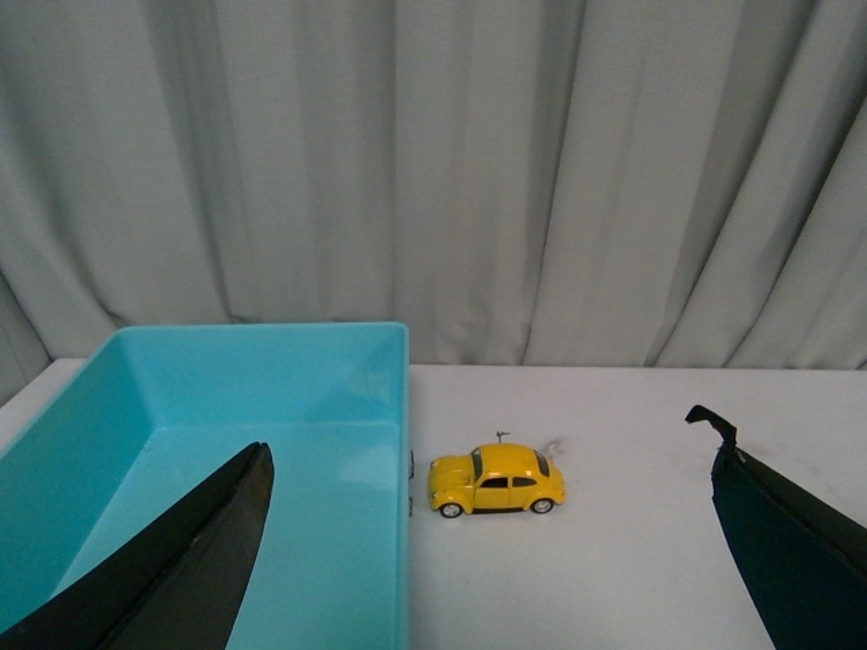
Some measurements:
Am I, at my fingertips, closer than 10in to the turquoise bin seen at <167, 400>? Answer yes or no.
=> no
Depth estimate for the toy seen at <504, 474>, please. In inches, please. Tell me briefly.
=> Somewhere near 15.6in.
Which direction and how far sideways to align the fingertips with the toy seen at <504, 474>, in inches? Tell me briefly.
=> Best guess: 1.7in right.
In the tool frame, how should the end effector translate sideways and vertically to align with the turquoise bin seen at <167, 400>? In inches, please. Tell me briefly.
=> Go 9.6in left and 8.7in down.
